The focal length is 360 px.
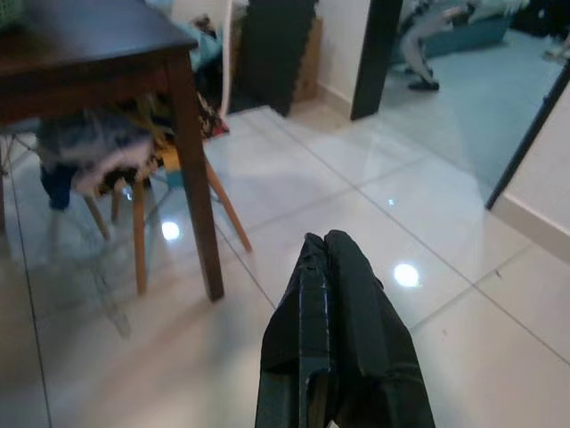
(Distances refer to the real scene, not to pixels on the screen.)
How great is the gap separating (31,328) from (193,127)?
698mm

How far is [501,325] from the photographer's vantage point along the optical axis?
1.008 meters

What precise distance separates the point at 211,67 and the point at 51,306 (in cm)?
73.9

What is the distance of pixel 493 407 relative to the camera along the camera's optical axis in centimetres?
85.7

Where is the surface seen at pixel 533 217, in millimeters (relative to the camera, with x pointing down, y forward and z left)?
(5, 1216, -834)

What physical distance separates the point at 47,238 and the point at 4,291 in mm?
187

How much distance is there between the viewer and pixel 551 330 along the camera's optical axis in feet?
3.288

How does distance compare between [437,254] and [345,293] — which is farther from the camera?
[437,254]

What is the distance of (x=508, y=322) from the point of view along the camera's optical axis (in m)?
1.013

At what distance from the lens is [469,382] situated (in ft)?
2.925

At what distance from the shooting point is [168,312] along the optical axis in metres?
0.957

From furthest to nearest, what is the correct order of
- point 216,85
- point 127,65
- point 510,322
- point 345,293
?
point 510,322
point 216,85
point 127,65
point 345,293

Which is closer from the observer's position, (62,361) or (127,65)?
(127,65)

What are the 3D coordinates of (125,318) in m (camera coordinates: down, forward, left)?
(0.268, 0.935, 0.423)

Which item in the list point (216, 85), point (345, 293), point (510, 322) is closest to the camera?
point (345, 293)

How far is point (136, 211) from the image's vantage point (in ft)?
2.907

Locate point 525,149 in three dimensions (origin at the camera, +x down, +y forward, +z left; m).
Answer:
(-0.216, 1.165, -0.774)

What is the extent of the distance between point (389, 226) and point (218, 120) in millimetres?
727

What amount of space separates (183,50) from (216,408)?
29.11 inches

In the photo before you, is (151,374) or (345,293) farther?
(151,374)

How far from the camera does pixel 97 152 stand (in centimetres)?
73.4

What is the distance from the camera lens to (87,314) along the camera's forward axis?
0.935m

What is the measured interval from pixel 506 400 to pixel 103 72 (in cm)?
108.3
